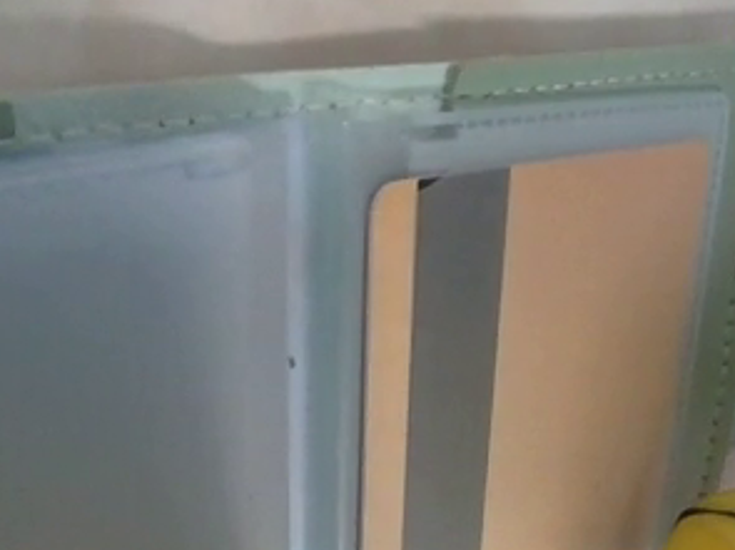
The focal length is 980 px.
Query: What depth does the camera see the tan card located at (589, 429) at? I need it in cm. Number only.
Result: 12.6
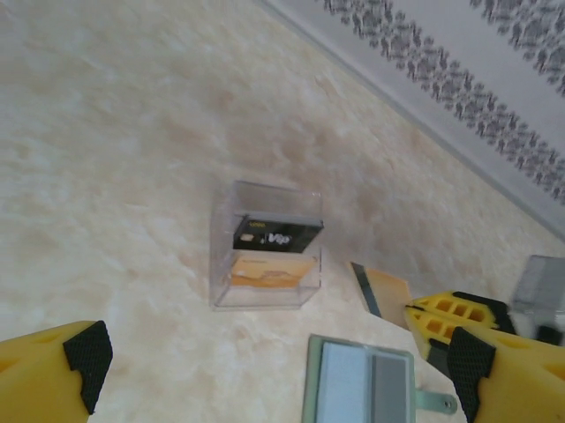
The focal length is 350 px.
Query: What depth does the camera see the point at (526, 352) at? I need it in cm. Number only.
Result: 7.4
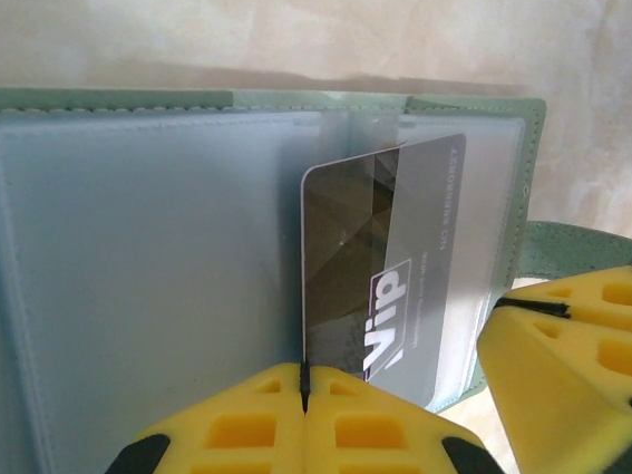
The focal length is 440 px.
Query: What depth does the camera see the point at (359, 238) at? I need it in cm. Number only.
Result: 9.9
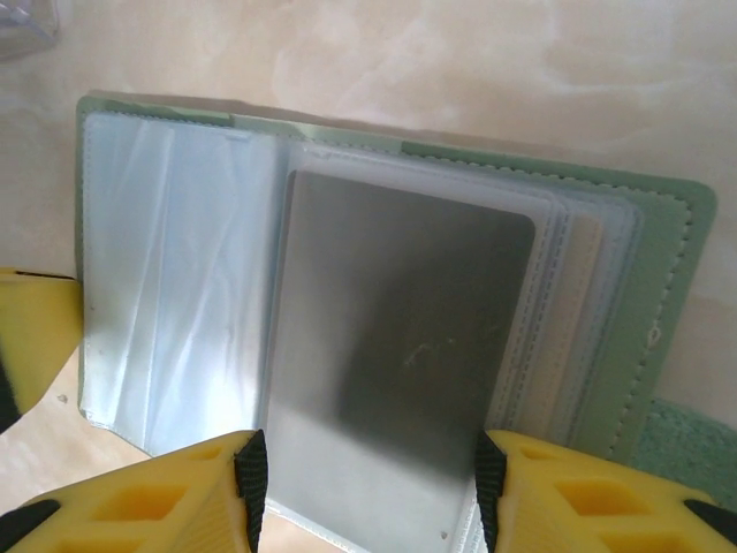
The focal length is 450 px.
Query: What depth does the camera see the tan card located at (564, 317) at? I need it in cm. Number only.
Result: 8.7
